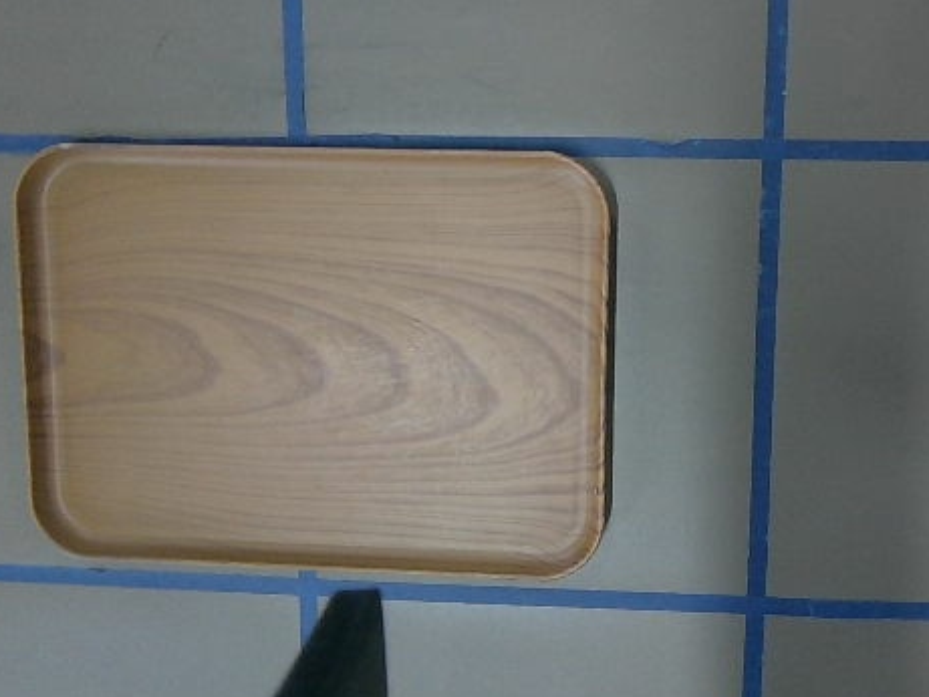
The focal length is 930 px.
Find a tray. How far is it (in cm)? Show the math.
Pixel: (327, 357)
Edge pixels: (25, 353), (607, 366)
Size in pixels = sqrt((607 - 25)^2 + (366 - 353)^2) = 582 px
Physical size ≈ 31.4 cm
Depth = focal length * physical size / size in pixels = 930 * 31.4 / 582 = 50.2 cm
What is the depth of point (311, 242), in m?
0.489
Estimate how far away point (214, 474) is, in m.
0.507
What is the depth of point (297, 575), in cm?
51.1
